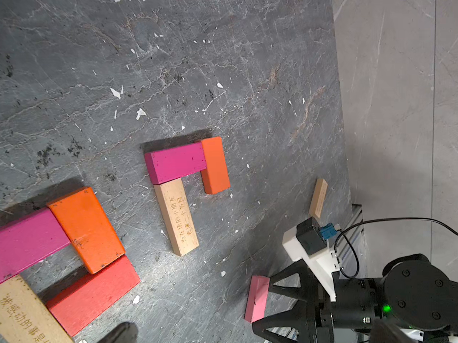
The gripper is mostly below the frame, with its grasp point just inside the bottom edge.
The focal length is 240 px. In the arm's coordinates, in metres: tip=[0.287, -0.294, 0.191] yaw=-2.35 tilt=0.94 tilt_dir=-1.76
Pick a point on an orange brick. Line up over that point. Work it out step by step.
Orange brick: pixel (81, 216)
Spot straight below the gripper: (110, 267)
Offset right in the picture ~ -0.020 m
Offset up in the picture ~ 0.040 m
Picture right, in the arm's axes = (cos(yaw), sin(yaw)) = (cos(-2.35), sin(-2.35)) = (-0.703, -0.711)
Picture up, in the arm's axes = (-sin(yaw), cos(yaw)) = (0.711, -0.703)
Move = offset right * picture right + offset up * picture up = -0.020 * (-0.703, -0.711) + 0.040 * (0.711, -0.703) = (0.042, -0.014) m
New position = tip + move = (0.287, -0.294) + (0.042, -0.014) = (0.329, -0.308) m
Length of the move = sqrt(0.042**2 + (-0.014)**2) = 0.044 m
Lined up before moving (within 0.02 m)? 0.044 >= 0.02, so no
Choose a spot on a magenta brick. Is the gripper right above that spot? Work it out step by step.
Magenta brick: pixel (172, 163)
Spot straight below the gripper: (110, 267)
Offset right in the picture ~ 0.054 m
Offset up in the picture ~ 0.085 m
Picture right, in the arm's axes = (cos(yaw), sin(yaw)) = (cos(-2.35), sin(-2.35)) = (-0.703, -0.711)
Picture up, in the arm's axes = (-sin(yaw), cos(yaw)) = (0.711, -0.703)
Move = offset right * picture right + offset up * picture up = 0.054 * (-0.703, -0.711) + 0.085 * (0.711, -0.703) = (0.022, -0.098) m
New position = tip + move = (0.287, -0.294) + (0.022, -0.098) = (0.309, -0.392) m
Length of the move = sqrt(0.022**2 + (-0.098)**2) = 0.100 m
Lined up (within 0.02 m)? 0.100 >= 0.02, so no
